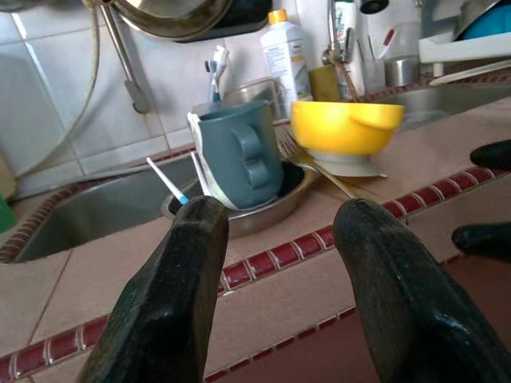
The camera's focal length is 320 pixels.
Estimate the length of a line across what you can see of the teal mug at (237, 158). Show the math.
Actual size ≈ 7.5 cm
Edge pixels: (202, 166), (278, 149)
Size in the image = √((278 - 202)² + (166 - 149)²) = 78 px
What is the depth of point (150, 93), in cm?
69.3
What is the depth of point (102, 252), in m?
0.31
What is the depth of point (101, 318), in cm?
21.8
